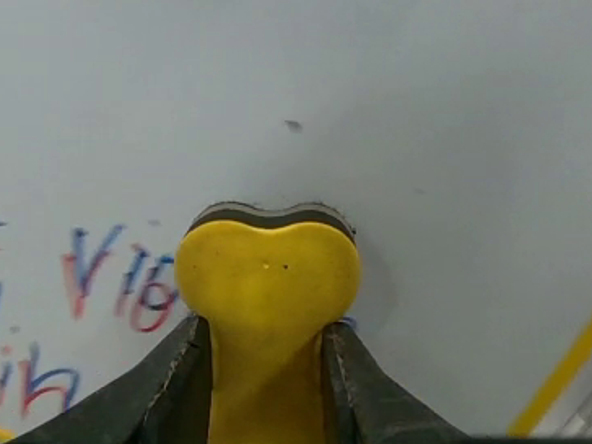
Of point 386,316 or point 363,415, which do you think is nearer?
point 363,415

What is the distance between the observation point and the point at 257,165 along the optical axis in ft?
0.52

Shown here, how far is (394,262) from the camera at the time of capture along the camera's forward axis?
16.1cm

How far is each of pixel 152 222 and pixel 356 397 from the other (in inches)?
3.59

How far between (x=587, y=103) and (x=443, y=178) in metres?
0.04

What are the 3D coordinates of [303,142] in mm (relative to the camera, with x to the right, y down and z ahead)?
(2, -19, 155)

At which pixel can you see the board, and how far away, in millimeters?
(321, 46), 149 millimeters

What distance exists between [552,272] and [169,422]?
0.11 meters

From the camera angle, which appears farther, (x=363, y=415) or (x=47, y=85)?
(x=47, y=85)

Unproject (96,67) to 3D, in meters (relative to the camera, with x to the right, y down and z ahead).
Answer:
(-0.049, -0.038, 0.158)

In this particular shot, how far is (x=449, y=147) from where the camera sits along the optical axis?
0.495 ft

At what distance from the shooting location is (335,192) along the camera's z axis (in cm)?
15.8

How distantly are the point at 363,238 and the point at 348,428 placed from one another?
79 millimetres

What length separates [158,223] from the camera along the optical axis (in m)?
0.17

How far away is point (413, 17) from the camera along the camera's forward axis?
0.14 meters

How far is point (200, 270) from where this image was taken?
0.448ft

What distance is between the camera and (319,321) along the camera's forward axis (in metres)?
0.14

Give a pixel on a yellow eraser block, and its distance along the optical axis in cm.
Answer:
(265,339), 14.0 cm

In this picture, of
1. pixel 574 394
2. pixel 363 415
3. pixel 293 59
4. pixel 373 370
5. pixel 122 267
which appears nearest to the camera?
pixel 363 415
